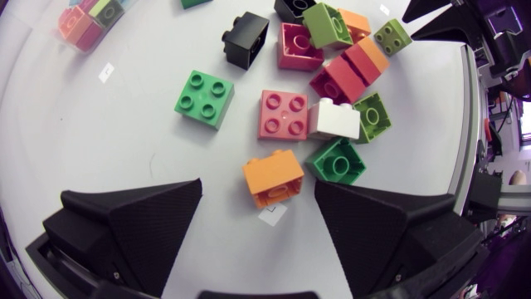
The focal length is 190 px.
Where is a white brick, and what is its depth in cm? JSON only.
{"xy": [336, 120], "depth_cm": 11.2}
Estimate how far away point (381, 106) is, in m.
0.127
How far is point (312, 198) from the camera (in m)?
0.137
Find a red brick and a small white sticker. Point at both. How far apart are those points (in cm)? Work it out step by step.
Red brick: at (284, 114), depth ≈ 12.0 cm
Small white sticker: at (106, 71), depth ≈ 13.2 cm
Difference in the image plane ≈ 17.2 cm
Depth difference = 13.2 - 12.0 = 1.2 cm
Total distance = √(difference in the image plane² + depth difference²) = √(17.2² + 1.2²) = 17.2 cm
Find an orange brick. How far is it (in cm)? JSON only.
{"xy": [274, 178], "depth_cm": 10.2}
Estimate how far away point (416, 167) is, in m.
0.149
